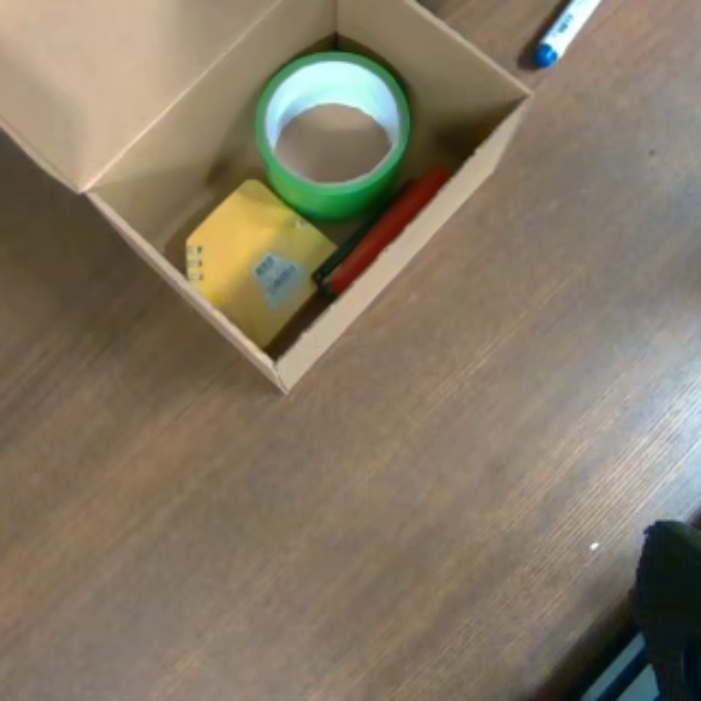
Figure out the distance from the fingertips to the box @ [110, 23].
a: 0.350 m
b: 0.208 m
a
